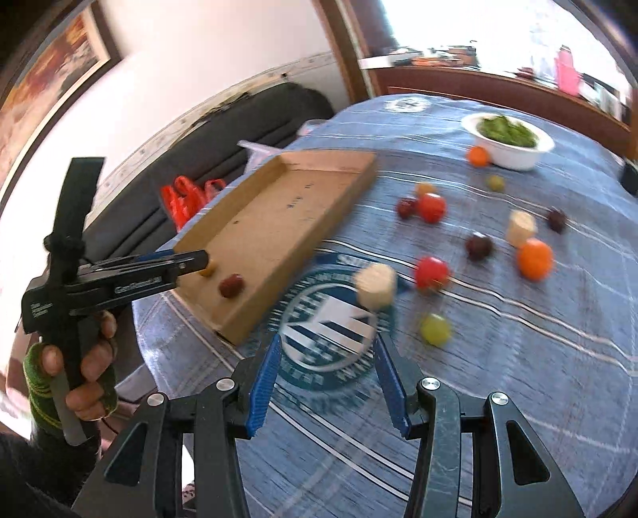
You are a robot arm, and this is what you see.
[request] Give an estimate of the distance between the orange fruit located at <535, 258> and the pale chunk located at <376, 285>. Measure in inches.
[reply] 5.7 inches
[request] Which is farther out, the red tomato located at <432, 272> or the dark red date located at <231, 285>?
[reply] The dark red date
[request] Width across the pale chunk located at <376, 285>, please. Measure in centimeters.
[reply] 3.2 centimeters
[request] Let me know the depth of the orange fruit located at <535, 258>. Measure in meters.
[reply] 0.151 meters
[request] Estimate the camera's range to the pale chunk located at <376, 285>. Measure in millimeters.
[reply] 186 millimeters
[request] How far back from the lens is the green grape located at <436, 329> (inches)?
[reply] 6.4 inches
